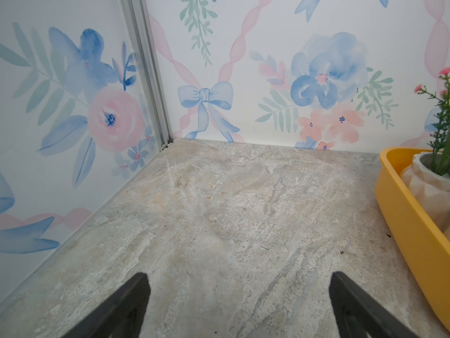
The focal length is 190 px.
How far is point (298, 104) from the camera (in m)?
0.436
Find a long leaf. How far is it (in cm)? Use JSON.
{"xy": [87, 149], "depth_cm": 32.7}
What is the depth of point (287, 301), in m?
0.187
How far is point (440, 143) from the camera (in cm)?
22.0
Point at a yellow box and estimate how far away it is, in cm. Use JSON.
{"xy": [441, 277], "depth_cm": 15.5}
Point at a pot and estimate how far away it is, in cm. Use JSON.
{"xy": [447, 198], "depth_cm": 20.6}
